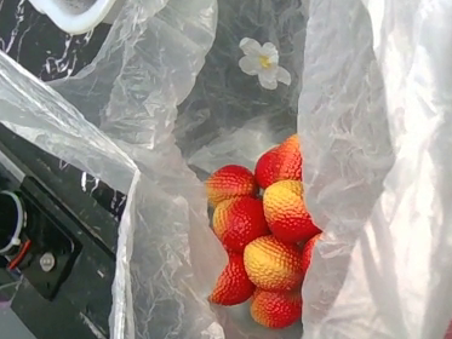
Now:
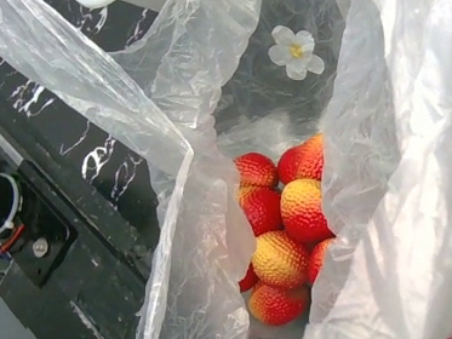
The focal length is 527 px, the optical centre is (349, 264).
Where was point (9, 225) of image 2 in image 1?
[15, 242]
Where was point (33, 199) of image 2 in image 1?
[37, 214]
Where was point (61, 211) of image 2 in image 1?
[64, 224]
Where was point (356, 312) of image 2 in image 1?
moved
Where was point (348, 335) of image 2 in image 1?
moved
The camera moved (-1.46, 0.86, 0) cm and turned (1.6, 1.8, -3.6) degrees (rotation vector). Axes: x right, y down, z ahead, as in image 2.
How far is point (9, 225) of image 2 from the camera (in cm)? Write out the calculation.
In image 1: (15, 242)
Lens distortion: too large to triangulate
Depth by eye ≈ 52.1 cm
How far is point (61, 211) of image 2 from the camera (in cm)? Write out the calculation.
In image 1: (64, 224)
Lens distortion: small
With the camera's turn undone = (64, 224) rotated by (-1.6, -1.8, 3.6) degrees = (46, 220)
Shift in x = 46 − 61 = -15 px
Pixels from centre = 46 − 349 = -303 px
Depth = (focal length × move right − pixels from centre × move ahead) / shift = (527 × (-1.46) − (-303) × 0) / (-15) = (-769.42 − 0) / (-15) = -769.42 / (-15) = 51.3 cm
